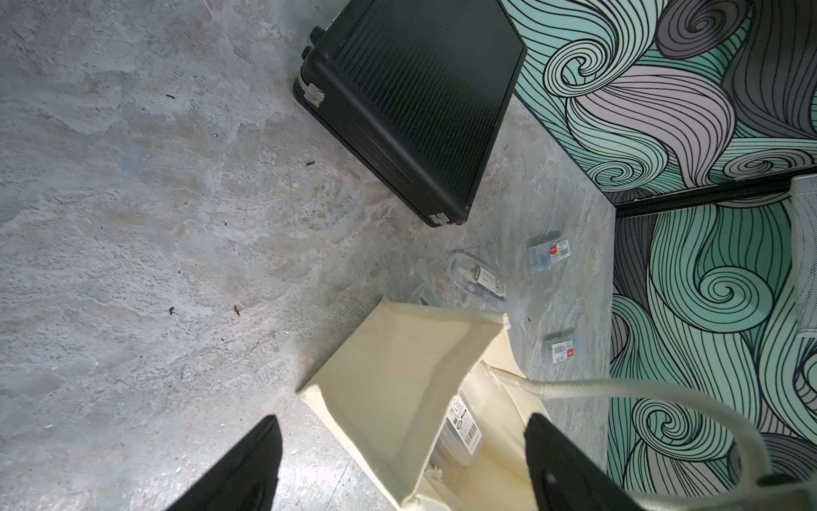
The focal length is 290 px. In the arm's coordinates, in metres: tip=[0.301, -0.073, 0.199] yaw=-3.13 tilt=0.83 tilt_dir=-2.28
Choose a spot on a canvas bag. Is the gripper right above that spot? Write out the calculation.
Canvas bag: pixel (418, 352)
Spot straight below the gripper: (272, 345)
Gap right in the picture ≈ 0.083 m
Gap up in the picture ≈ 0.000 m
Picture right, in the arm's axes = (cos(yaw), sin(yaw)) = (cos(-3.13), sin(-3.13)) = (-1.000, -0.012)
Picture up, in the arm's axes = (-sin(yaw), cos(yaw)) = (0.012, -1.000)
Move = gap right × picture right + gap up × picture up = 0.083 × (-1.000, -0.012) + 0.000 × (0.012, -1.000) = (-0.083, -0.001) m
Target = tip + move = (0.301, -0.073) + (-0.083, -0.001) = (0.218, -0.074) m
Distance to move = √((-0.083)² + (-0.001)²) = 0.083 m
Lined up (within 0.02 m)? 0.083 ≥ 0.02, so no
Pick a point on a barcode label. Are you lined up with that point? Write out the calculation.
Barcode label: pixel (461, 419)
Spot straight below the gripper: (272, 345)
Gap right in the picture ≈ 0.172 m
Gap up in the picture ≈ -0.078 m
Picture right, in the arm's axes = (cos(yaw), sin(yaw)) = (cos(-3.13), sin(-3.13)) = (-1.000, -0.012)
Picture up, in the arm's axes = (-sin(yaw), cos(yaw)) = (0.012, -1.000)
Move = gap right × picture right + gap up × picture up = 0.172 × (-1.000, -0.012) + (-0.078) × (0.012, -1.000) = (-0.173, 0.076) m
Target = tip + move = (0.301, -0.073) + (-0.173, 0.076) = (0.128, 0.003) m
Distance to move = √((-0.173)² + 0.076²) = 0.189 m
Lined up (within 0.02 m)? 0.189 ≥ 0.02, so no
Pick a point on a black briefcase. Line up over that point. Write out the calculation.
Black briefcase: pixel (407, 78)
Spot straight below the gripper: (272, 345)
Gap right in the picture ≈ 0.098 m
Gap up in the picture ≈ 0.240 m
Picture right, in the arm's axes = (cos(yaw), sin(yaw)) = (cos(-3.13), sin(-3.13)) = (-1.000, -0.012)
Picture up, in the arm's axes = (-sin(yaw), cos(yaw)) = (0.012, -1.000)
Move = gap right × picture right + gap up × picture up = 0.098 × (-1.000, -0.012) + 0.240 × (0.012, -1.000) = (-0.095, -0.241) m
Target = tip + move = (0.301, -0.073) + (-0.095, -0.241) = (0.206, -0.314) m
Distance to move = √((-0.095)² + (-0.241)²) = 0.259 m
Lined up already (within 0.02 m)? 0.259 ≥ 0.02, so no
